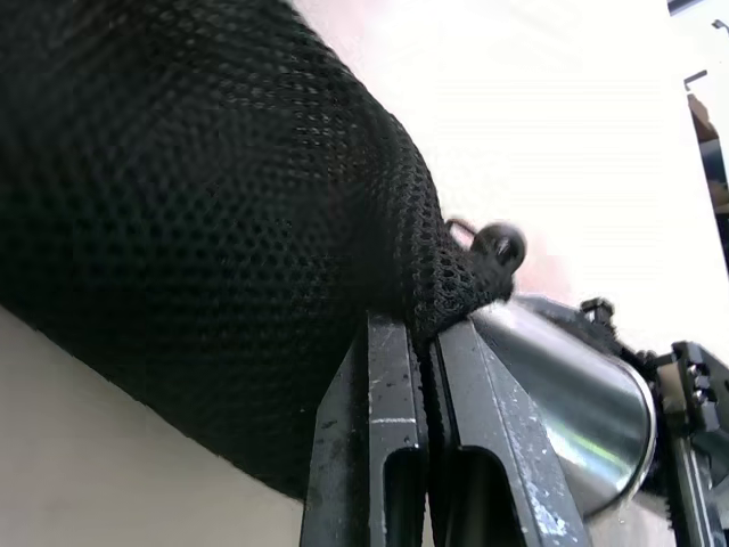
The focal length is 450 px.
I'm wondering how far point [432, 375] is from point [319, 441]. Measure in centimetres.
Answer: roughly 2.0 centimetres
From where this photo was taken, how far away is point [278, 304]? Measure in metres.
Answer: roughly 0.097 metres
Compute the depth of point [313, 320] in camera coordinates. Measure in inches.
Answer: roughly 3.8 inches
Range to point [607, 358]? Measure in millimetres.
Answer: roughly 133 millimetres
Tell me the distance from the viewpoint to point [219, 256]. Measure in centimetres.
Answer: roughly 9.3 centimetres
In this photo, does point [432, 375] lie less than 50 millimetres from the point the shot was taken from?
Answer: no
